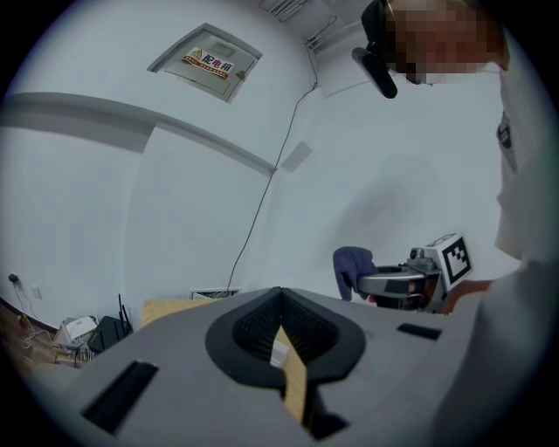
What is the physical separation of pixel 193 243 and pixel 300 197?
62.1 centimetres

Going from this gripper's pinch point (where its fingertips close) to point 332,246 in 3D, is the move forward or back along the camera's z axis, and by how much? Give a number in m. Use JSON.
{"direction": "forward", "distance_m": 0.424}

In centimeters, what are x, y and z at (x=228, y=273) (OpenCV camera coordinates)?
(-30.3, 31.3, 74.3)

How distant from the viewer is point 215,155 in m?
0.595

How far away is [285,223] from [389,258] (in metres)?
0.544

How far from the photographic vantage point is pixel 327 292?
1.653 ft

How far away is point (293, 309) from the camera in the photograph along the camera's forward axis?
8.5 centimetres

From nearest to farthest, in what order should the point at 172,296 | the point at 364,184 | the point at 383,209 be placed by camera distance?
the point at 383,209
the point at 364,184
the point at 172,296

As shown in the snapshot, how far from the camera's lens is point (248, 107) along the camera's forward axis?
0.586 meters

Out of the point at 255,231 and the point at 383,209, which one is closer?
the point at 383,209

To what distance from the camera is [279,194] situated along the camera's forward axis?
32.19 inches

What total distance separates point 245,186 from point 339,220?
529 mm

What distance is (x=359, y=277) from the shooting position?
0.525ft

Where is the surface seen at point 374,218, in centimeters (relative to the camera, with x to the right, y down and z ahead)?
(35.8, -1.4, 42.8)

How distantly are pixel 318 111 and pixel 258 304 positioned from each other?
110.3cm

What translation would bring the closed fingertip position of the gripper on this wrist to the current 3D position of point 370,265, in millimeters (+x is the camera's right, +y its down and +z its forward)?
(131, 12, 59)

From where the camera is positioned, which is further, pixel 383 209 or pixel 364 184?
pixel 364 184

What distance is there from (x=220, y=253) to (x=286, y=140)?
0.803m

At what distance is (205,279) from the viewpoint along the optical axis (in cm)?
65.8

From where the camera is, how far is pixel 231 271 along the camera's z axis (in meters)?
0.751

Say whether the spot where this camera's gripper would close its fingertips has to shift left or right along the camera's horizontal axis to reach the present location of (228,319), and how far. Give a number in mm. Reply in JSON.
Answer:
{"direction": "left", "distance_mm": 33}

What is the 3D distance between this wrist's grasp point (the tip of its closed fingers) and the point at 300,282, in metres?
0.568

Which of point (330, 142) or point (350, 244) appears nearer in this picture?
point (350, 244)

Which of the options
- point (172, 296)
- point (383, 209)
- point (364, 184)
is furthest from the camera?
point (172, 296)

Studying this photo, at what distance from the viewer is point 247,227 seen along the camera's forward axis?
2.561 feet

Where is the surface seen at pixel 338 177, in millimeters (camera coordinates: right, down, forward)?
(282, -211, 570)

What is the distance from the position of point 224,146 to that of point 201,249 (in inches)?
21.86
